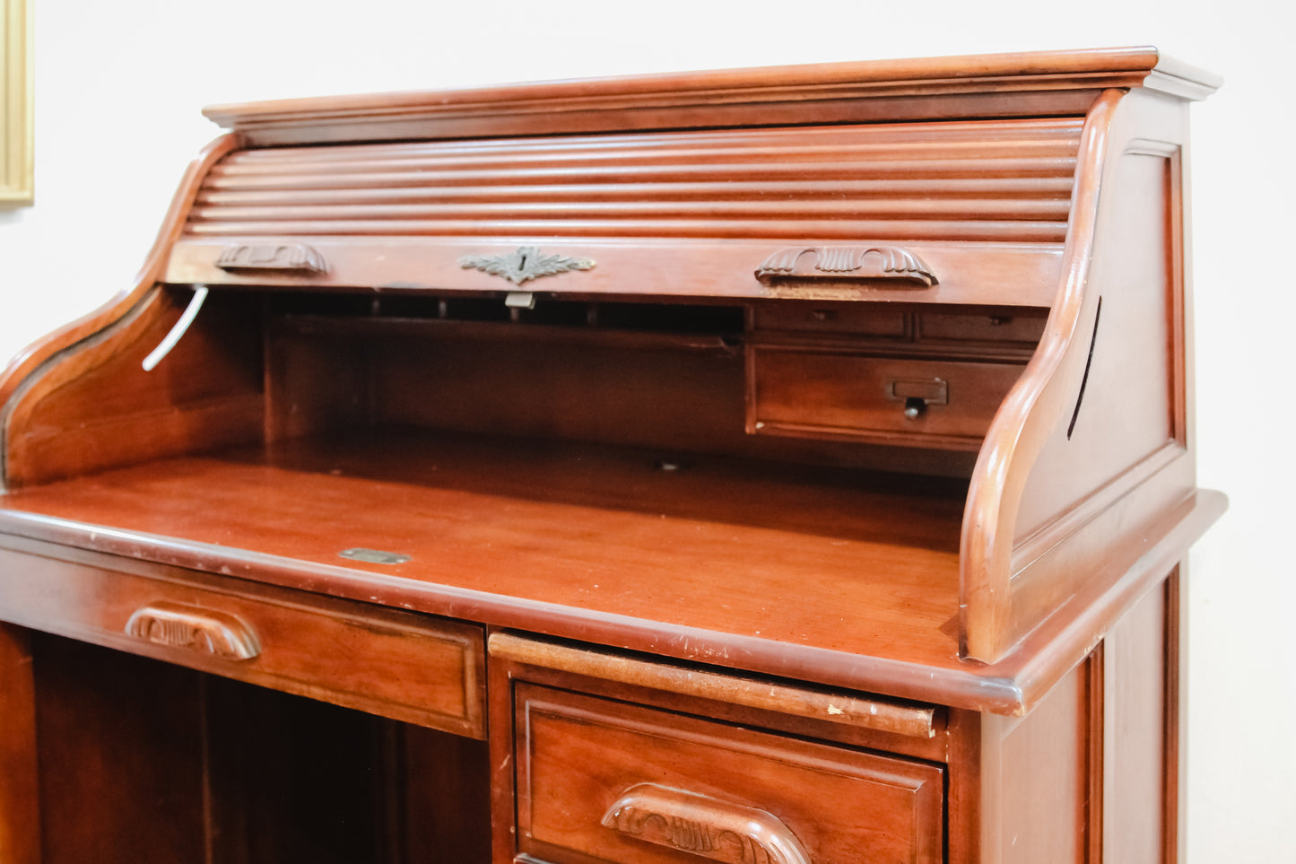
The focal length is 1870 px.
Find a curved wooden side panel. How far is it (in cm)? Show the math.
Location: (1089, 388)
Endpoints: (999, 657), (1170, 100)
Size in the image = √((1170 - 999)² + (657 - 100)²) = 583 px
True size ≈ 56.6 cm
Distance from the camera = focal length · true size / size in the image = 1870 · 56.6 / 583 = 181.5 cm
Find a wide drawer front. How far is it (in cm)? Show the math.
Location: (875, 396)
Endpoints: (751, 393), (1002, 401)
Size in the image = √((1002 - 751)² + (401 - 393)²) = 251 px
True size ≈ 28.4 cm
Distance from the camera = focal length · true size / size in the image = 1870 · 28.4 / 251 = 211.6 cm
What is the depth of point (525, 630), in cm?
182.3
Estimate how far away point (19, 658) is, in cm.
230.2
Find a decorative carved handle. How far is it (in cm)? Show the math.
Location: (844, 265)
Endpoints: (757, 267), (931, 269)
Size in the image = √((931 - 757)² + (269 - 267)²) = 174 px
True size ≈ 17.6 cm
Distance from the camera = focal length · true size / size in the image = 1870 · 17.6 / 174 = 189.1 cm
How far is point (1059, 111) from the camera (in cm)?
186.0
